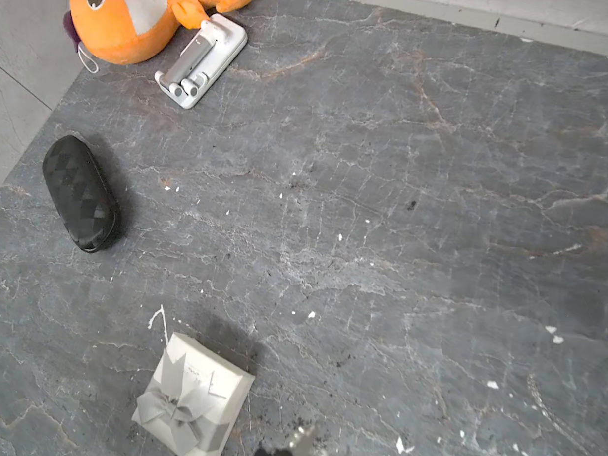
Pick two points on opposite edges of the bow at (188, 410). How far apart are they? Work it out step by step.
Physical size: about 7.2 cm
Endpoints: (151, 379), (221, 438)
Size in pixels = sqrt((221 - 151)^2 + (438 - 379)^2) = 92 px
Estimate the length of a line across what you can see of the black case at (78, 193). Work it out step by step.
Physical size: about 6.0 cm
Endpoints: (55, 205), (104, 182)
Size in pixels = sqrt((104 - 55)^2 + (205 - 182)^2) = 54 px
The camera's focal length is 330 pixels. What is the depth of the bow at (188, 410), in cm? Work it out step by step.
Distance = focal length * physical size / size in pixels = 330 * 7.2 / 92 = 25.8 cm
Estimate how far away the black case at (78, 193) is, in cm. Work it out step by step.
Distance = focal length * physical size / size in pixels = 330 * 6.0 / 54 = 36.7 cm
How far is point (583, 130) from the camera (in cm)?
25.5
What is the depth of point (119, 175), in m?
0.398
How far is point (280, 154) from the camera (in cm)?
33.3
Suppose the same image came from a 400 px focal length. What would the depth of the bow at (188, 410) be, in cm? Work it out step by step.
Distance = focal length * physical size / size in pixels = 400 * 7.2 / 92 = 31.3 cm
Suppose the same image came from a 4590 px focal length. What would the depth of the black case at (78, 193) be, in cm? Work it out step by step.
Distance = focal length * physical size / size in pixels = 4590 * 6.0 / 54 = 510.0 cm
